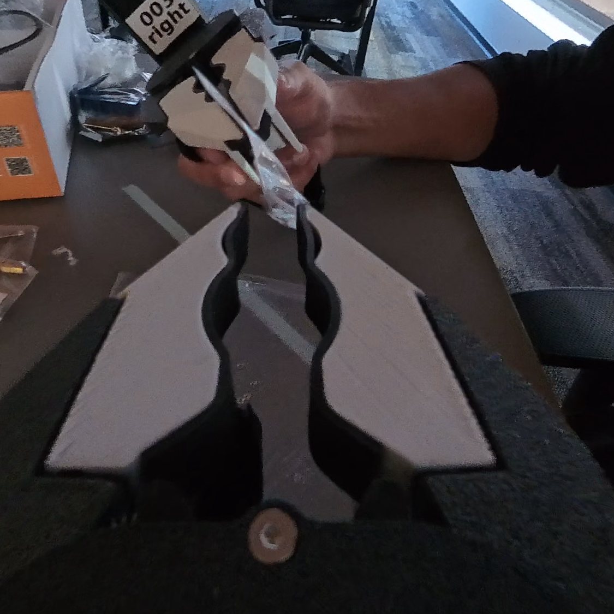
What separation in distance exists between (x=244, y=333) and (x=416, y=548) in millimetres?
226

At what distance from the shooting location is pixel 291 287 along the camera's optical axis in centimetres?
30.5

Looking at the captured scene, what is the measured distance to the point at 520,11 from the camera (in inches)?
100.40

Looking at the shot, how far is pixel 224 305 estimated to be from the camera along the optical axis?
99mm

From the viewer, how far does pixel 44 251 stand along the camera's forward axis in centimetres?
29.2

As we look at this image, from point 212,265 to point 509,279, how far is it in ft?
4.929

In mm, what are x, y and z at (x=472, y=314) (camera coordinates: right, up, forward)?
(112, -3, 315)

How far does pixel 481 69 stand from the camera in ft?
1.247

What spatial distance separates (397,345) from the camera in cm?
8.6

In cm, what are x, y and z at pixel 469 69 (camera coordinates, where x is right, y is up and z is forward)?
(14.5, 21.5, 38.1)

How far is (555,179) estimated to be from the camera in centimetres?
193.1

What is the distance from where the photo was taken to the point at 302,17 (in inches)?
74.63

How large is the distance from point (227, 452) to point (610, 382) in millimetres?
412

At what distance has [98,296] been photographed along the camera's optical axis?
0.276 metres

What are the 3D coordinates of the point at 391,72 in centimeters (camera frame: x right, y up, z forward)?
(50.7, 144.0, 255.9)
